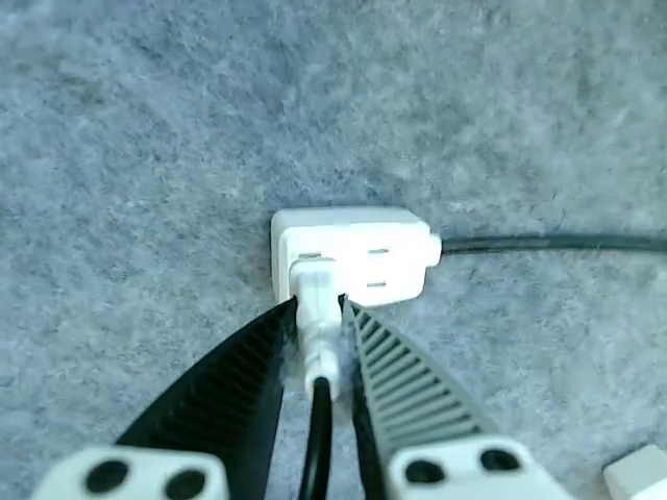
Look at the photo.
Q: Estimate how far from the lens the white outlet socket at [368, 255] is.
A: 14.5 centimetres.
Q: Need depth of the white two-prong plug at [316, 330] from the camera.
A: 11.9 centimetres.
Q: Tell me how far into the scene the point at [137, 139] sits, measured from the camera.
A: 14.1 centimetres.
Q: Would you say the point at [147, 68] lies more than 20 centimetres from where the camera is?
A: No.
